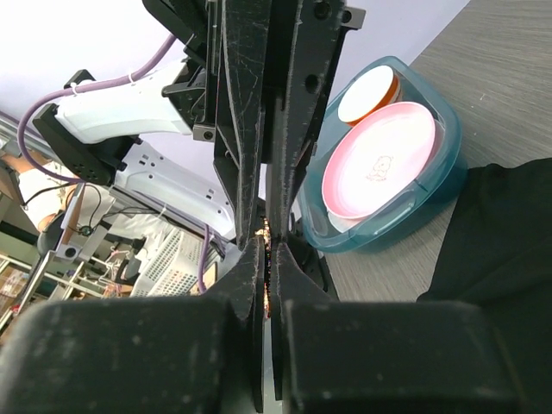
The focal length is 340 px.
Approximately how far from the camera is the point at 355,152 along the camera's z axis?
557mm

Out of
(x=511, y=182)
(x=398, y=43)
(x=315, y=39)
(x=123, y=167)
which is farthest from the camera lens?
(x=398, y=43)

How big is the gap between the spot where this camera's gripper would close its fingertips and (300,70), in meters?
0.084

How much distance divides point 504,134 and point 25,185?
3.123 ft

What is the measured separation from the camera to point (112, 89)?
36.2 cm

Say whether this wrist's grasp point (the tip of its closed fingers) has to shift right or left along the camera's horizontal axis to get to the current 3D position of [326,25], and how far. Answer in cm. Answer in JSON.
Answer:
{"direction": "right", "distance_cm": 2.6}

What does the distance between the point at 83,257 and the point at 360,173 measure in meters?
0.758

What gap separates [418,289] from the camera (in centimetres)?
39.5

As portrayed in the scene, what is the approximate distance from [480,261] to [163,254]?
983 mm

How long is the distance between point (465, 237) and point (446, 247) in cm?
2.4

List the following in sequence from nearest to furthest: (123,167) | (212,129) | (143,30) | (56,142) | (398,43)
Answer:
(212,129), (56,142), (123,167), (143,30), (398,43)

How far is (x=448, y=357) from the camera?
0.031 metres

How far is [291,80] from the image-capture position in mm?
159

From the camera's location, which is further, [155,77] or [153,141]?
[153,141]

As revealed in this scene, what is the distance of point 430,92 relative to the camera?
1.423 feet

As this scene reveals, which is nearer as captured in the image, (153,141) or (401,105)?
(401,105)

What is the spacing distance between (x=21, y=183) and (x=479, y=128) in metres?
0.933

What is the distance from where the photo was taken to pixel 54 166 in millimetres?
716

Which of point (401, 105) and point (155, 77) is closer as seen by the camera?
point (155, 77)

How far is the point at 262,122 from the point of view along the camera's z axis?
6.67 inches

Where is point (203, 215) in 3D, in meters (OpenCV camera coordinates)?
(-0.111, 0.013, 0.513)

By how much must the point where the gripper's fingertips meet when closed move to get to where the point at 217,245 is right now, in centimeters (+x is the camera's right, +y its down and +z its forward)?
(-16.1, 8.9, 78.4)

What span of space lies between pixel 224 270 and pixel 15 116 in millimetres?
580

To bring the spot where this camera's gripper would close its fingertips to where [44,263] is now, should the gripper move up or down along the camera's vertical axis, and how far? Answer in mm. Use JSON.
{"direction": "down", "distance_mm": 99}

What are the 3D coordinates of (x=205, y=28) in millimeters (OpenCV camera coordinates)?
(-52, -131, 245)

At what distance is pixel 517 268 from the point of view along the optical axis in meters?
0.306

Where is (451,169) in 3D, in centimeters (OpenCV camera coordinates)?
(20.4, -4.4, 39.3)
